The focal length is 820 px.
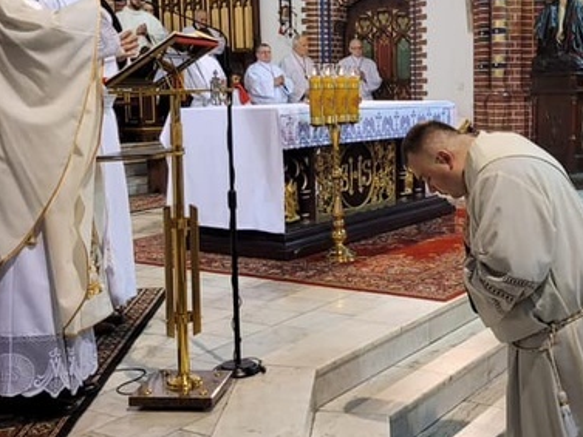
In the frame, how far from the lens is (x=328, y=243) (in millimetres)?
6397

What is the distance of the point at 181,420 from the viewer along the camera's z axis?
315cm

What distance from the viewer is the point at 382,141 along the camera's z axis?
728 cm

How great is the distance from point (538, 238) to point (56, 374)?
1.84 meters

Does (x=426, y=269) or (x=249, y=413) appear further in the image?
(x=426, y=269)

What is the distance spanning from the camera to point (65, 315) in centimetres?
295

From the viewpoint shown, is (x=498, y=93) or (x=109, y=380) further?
(x=498, y=93)

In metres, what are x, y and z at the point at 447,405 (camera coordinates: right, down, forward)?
(0.75, 0.89, 3.89)

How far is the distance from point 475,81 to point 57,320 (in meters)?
8.24

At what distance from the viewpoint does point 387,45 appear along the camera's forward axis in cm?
1164

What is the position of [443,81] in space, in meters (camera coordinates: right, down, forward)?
(2.03, -1.84, 10.79)

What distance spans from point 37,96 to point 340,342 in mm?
1819

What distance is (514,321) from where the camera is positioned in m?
2.25

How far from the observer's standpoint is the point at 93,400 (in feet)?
11.2

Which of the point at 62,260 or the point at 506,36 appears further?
the point at 506,36

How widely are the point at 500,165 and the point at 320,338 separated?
6.60 feet

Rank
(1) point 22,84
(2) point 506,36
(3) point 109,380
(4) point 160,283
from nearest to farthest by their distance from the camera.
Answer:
(1) point 22,84, (3) point 109,380, (4) point 160,283, (2) point 506,36

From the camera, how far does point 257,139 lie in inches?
238

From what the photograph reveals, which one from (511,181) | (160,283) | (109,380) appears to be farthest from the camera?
(160,283)

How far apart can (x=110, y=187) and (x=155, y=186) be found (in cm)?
643

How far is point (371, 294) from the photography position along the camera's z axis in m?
4.98

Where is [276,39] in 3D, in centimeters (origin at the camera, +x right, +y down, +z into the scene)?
(-22, -266, 1220)

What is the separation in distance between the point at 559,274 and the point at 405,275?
10.6 ft
